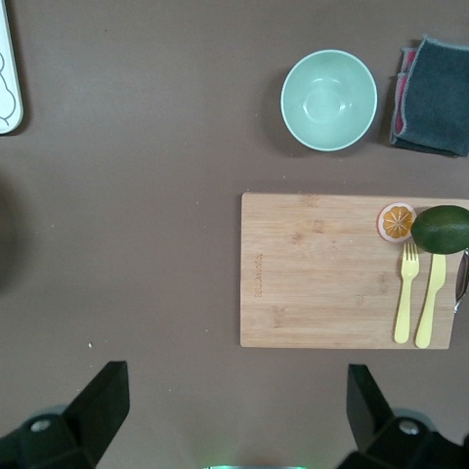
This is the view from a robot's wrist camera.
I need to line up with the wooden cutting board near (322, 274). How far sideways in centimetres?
10 centimeters to the right
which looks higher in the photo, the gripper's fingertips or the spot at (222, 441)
The gripper's fingertips
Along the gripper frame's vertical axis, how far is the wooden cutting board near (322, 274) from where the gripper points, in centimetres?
4 centimeters down
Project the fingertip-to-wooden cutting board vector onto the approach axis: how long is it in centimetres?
Around 39 centimeters
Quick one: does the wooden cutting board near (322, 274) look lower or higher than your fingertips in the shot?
Higher
